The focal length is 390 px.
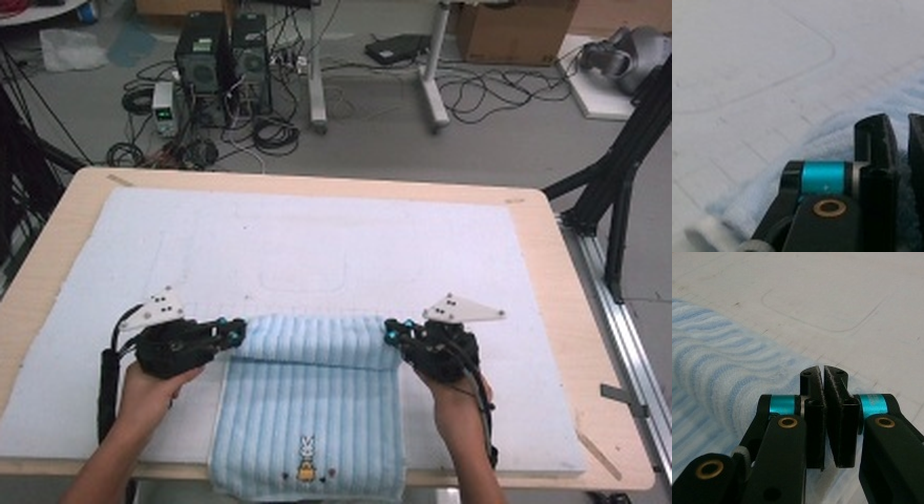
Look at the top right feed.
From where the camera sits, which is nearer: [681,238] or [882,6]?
[681,238]

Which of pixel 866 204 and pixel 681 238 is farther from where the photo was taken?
pixel 681 238

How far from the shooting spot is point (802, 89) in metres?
0.249

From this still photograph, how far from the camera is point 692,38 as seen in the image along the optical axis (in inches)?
10.85

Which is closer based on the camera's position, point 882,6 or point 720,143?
point 720,143

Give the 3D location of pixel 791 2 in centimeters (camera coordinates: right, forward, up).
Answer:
(-0.4, 34.5, 10.9)

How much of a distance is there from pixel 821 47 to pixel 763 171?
0.139 metres

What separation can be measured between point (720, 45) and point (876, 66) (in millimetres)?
112

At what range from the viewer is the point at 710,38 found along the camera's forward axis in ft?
0.911

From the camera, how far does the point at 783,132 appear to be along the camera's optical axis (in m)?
0.216

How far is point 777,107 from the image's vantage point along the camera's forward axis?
0.232 meters

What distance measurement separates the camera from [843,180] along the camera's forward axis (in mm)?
82

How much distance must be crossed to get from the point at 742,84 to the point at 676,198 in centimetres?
9.0

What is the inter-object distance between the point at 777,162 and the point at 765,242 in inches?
4.53

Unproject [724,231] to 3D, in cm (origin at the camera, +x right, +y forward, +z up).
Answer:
(-2.8, 15.8, -4.2)

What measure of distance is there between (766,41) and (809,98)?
6.9 centimetres

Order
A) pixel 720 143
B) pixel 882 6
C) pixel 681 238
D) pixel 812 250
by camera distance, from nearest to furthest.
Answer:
pixel 812 250 → pixel 681 238 → pixel 720 143 → pixel 882 6

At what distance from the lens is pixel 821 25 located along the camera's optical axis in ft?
1.048

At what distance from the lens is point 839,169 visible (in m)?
0.084

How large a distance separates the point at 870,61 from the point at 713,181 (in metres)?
0.159

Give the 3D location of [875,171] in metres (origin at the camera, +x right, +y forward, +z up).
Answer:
(0.016, 0.079, -0.009)

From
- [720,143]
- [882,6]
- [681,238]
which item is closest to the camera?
[681,238]

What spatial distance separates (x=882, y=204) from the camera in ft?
0.254
